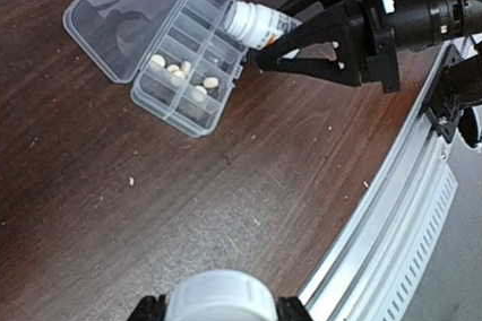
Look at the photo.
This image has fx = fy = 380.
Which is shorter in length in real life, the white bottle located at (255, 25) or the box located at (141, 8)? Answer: white bottle
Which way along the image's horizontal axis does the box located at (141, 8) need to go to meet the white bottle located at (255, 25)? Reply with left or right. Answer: right
